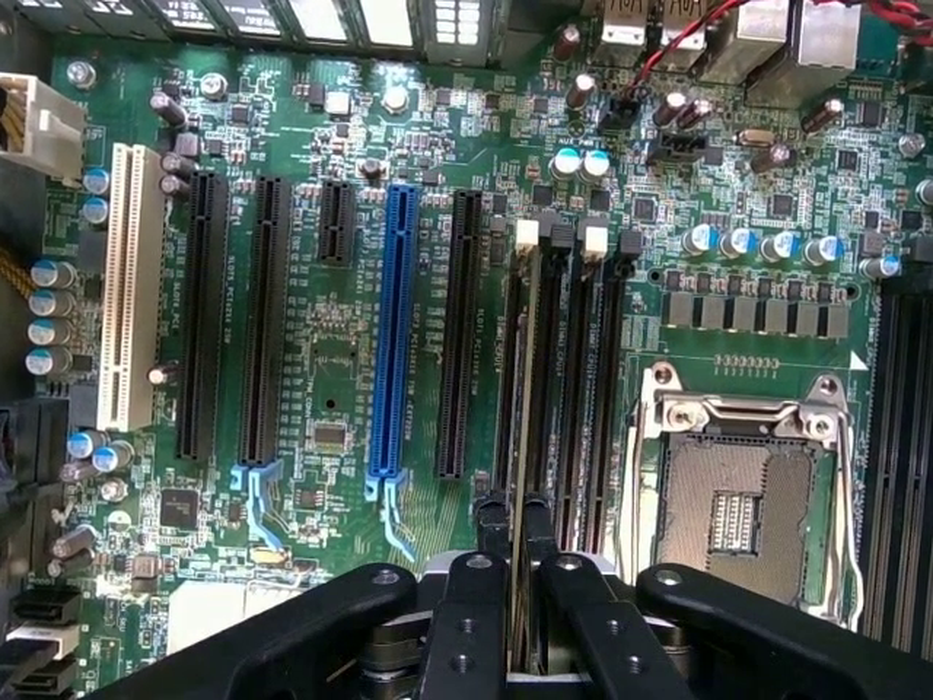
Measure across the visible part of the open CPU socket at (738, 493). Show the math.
Real span ≈ 7.6 cm
Endpoints: (622, 485), (852, 501)
Apparent span = √((852 - 622)² + (501 - 485)²) = 231 px
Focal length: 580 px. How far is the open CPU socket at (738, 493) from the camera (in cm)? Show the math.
Depth = focal length · real span / apparent span = 580 · 7.6 / 231 = 19.1 cm
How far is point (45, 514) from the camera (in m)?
0.176
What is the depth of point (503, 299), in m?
0.187
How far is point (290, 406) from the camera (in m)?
0.188
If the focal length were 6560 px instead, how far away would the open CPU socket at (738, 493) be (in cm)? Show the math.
Depth = focal length · real span / apparent span = 6560 · 7.6 / 231 = 215.8 cm
